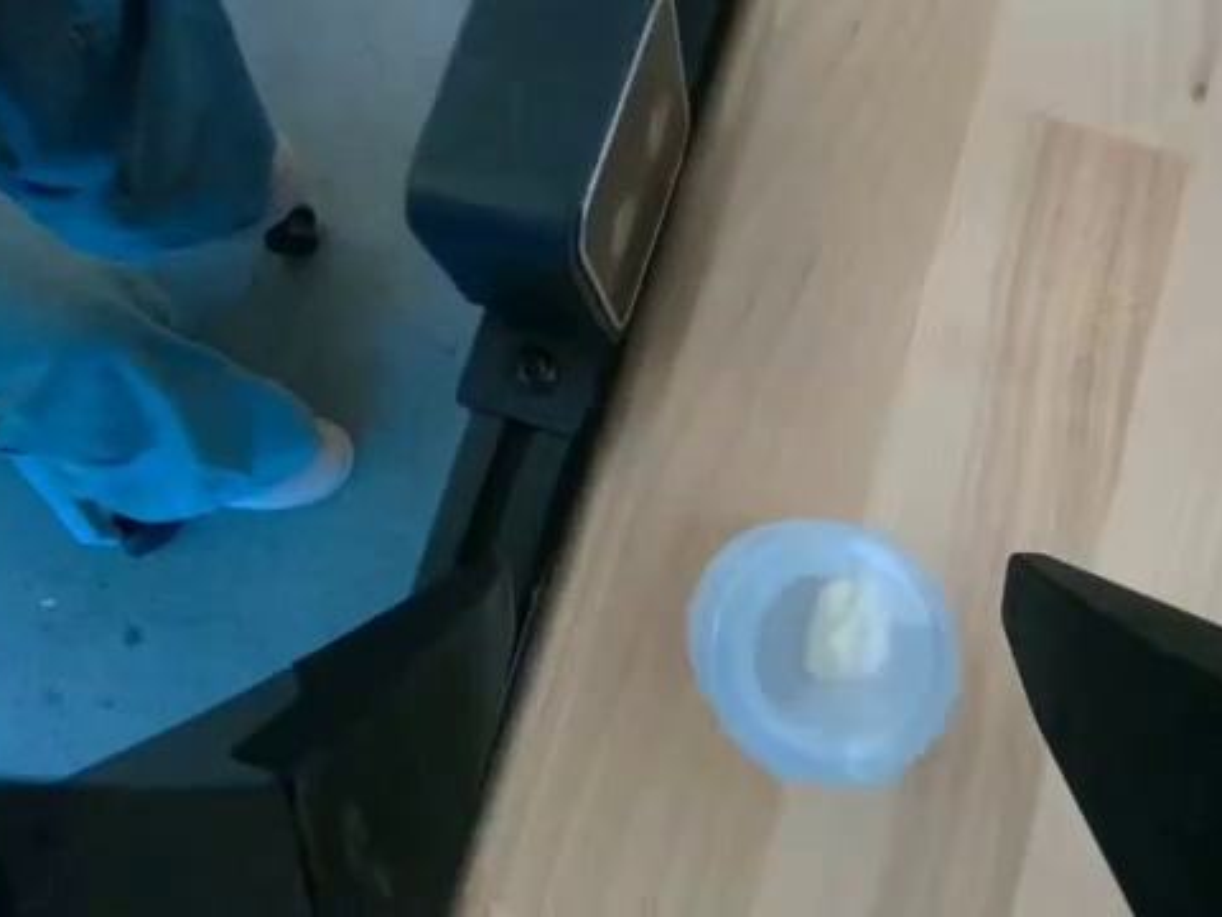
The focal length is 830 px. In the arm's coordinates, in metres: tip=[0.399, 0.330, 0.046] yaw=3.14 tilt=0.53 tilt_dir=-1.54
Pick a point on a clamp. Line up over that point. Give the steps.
Clamp: at (574, 154)
Going straight down, the gripper lands at: (776, 597)
Offset right in the picture ≈ -0.027 m
Offset up in the picture ≈ 0.058 m
Picture right, in the arm's axes = (cos(yaw), sin(yaw)) = (cos(3.14), sin(3.14)) = (-1.000, 0.002)
Picture up, in the arm's axes = (-sin(yaw), cos(yaw)) = (-0.002, -1.000)
Move = offset right × picture right + offset up × picture up = -0.027 × (-1.000, 0.002) + 0.058 × (-0.002, -1.000) = (0.027, -0.058) m
Goal = tip + move = (0.399, 0.330) + (0.027, -0.058) = (0.426, 0.272) m
Length of the move = √(0.027² + (-0.058)²) = 0.064 m
Already lined up (within 0.02 m)? 0.064 ≥ 0.02, so no
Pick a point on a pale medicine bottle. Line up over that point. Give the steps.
Pale medicine bottle: at (826, 648)
Going straight down, the gripper lands at: (776, 597)
Offset right in the picture ≈ 0.005 m
Offset up in the picture ≈ -0.006 m
Picture right, in the arm's axes = (cos(yaw), sin(yaw)) = (cos(3.14), sin(3.14)) = (-1.000, 0.002)
Picture up, in the arm's axes = (-sin(yaw), cos(yaw)) = (-0.002, -1.000)
Move = offset right × picture right + offset up × picture up = 0.005 × (-1.000, 0.002) + (-0.006) × (-0.002, -1.000) = (-0.005, 0.006) m
Goal = tip + move = (0.399, 0.330) + (-0.005, 0.006) = (0.394, 0.336) m
Length of the move = √((-0.005)² + 0.006²) = 0.008 m
Already lined up (within 0.02 m)? 0.008 < 0.02, so yes
